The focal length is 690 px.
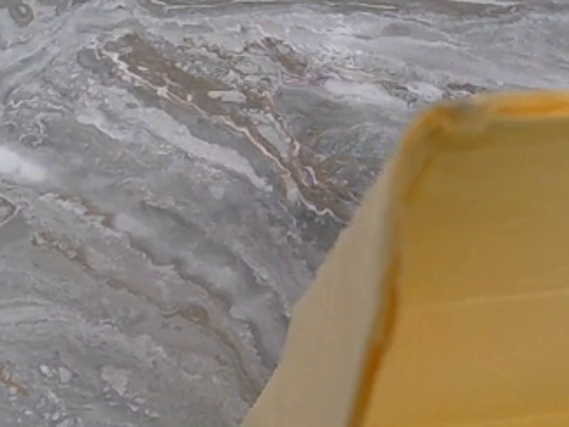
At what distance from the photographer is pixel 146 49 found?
320 millimetres

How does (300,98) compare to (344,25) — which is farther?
(344,25)

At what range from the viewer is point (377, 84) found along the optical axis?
32.5cm

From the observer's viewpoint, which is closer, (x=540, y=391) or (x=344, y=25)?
(x=540, y=391)

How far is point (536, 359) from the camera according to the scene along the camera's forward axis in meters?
0.117

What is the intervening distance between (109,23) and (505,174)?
11.65 inches

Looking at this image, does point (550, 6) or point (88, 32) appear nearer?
point (88, 32)

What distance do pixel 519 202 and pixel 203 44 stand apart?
27.4 centimetres

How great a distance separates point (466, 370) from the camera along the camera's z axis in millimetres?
116

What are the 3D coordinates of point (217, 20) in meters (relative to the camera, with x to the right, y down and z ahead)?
(-0.033, -0.096, 0.343)

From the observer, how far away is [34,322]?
219 mm

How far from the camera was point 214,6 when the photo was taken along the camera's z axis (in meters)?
0.351

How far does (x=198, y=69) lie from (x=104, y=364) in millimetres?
154

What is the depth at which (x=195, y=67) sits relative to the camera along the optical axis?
316mm

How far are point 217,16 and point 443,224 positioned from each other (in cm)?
29.3

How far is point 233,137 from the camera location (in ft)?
0.948

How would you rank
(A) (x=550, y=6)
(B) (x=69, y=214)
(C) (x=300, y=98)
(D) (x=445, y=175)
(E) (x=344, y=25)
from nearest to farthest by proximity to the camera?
(D) (x=445, y=175) → (B) (x=69, y=214) → (C) (x=300, y=98) → (E) (x=344, y=25) → (A) (x=550, y=6)

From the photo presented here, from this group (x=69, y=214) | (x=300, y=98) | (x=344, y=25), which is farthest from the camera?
(x=344, y=25)

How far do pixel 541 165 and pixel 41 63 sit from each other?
277mm

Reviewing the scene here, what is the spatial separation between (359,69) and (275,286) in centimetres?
13.6

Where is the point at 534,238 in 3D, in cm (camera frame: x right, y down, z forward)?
(2.9, 0.3, 8.2)

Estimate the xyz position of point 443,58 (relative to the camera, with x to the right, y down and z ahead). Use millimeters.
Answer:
(79, -77, 346)

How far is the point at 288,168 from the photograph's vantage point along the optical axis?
280mm
